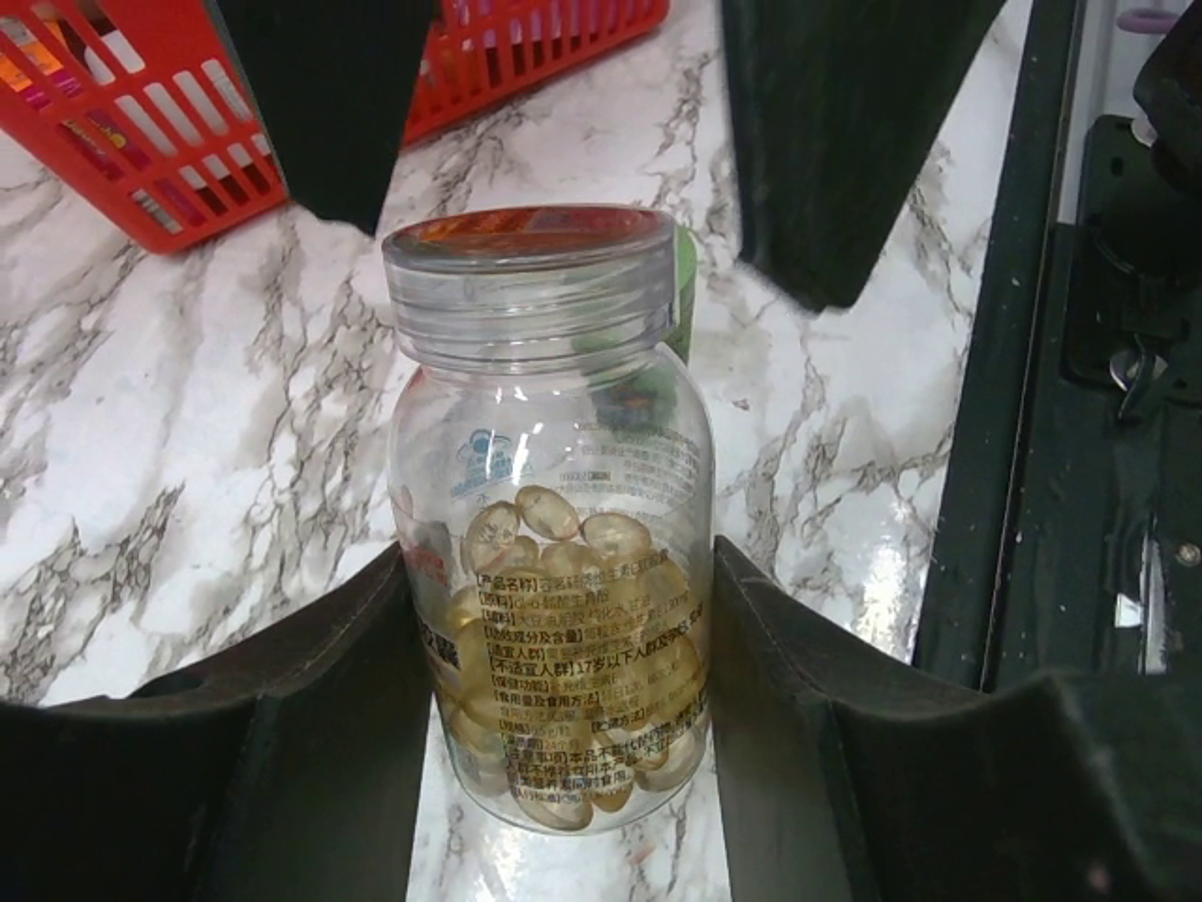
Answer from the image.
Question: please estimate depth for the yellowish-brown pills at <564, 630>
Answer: About 10.2 cm.

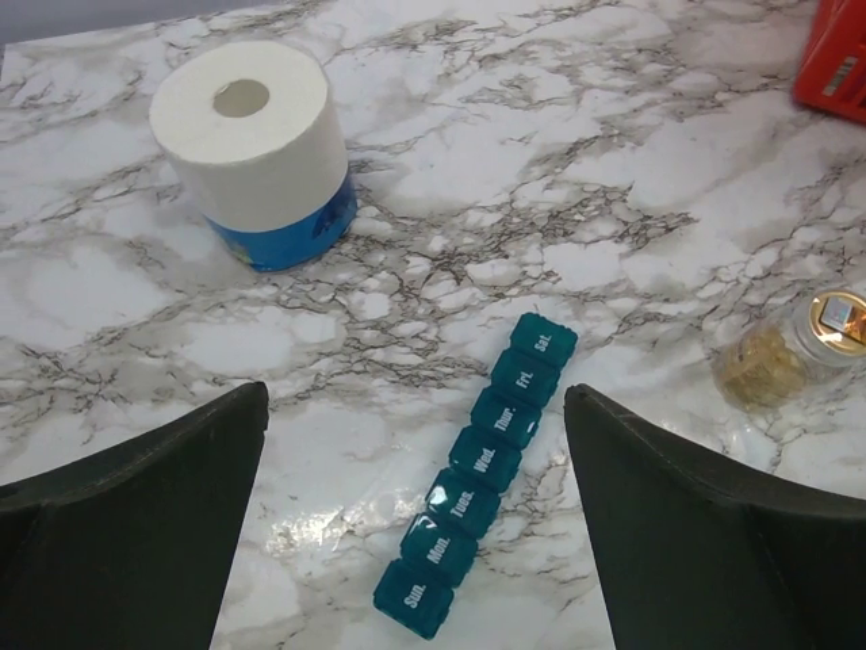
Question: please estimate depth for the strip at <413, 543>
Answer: About 29.7 cm.

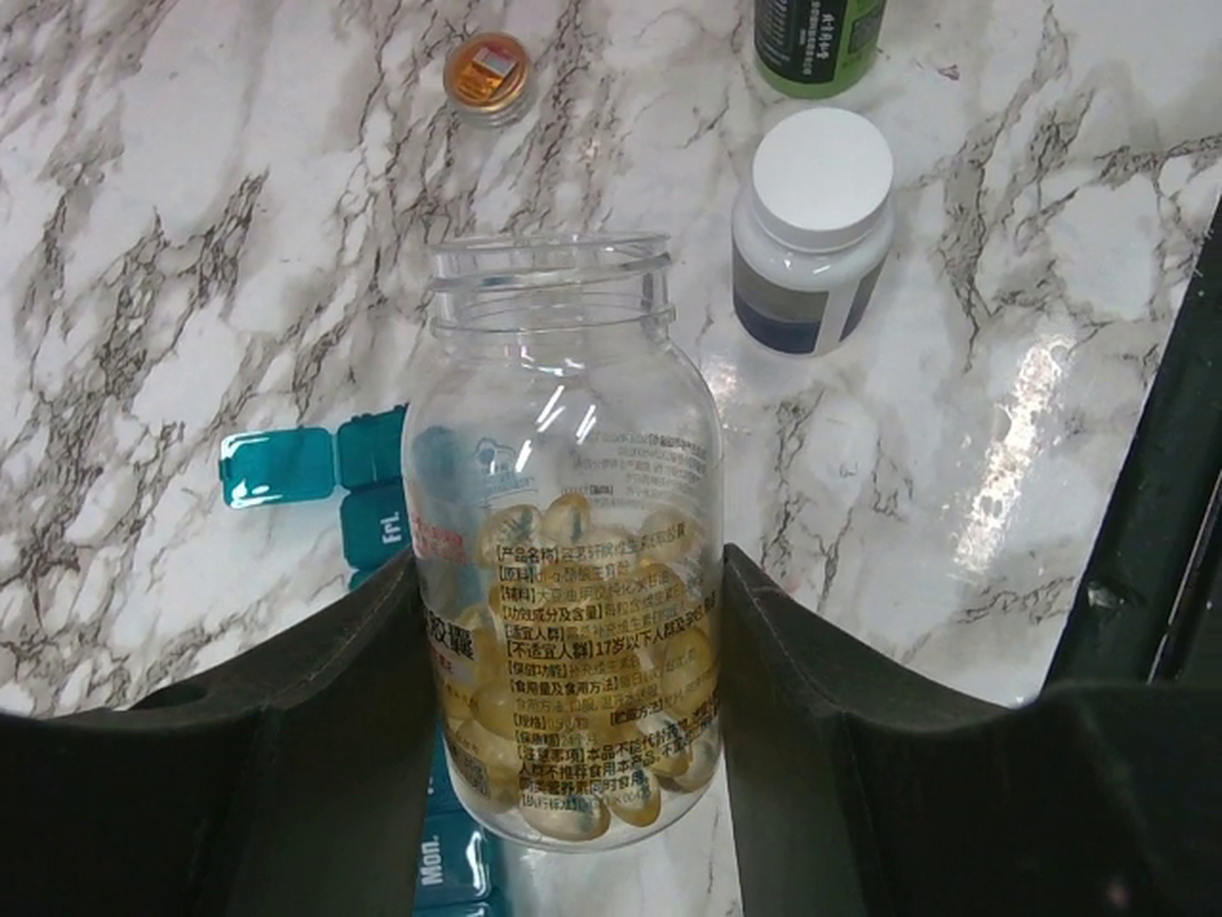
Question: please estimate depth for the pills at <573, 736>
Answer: About 11.0 cm.

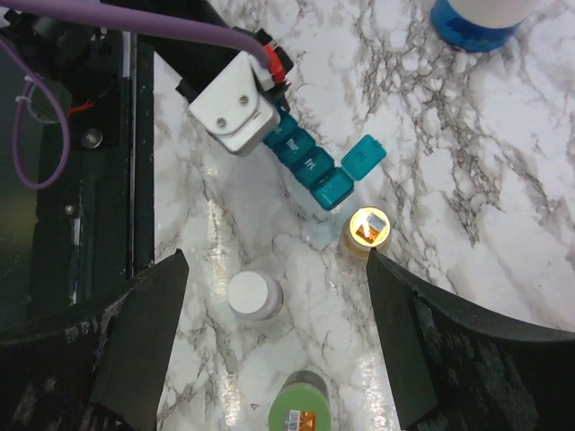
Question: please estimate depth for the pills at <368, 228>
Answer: About 32.0 cm.

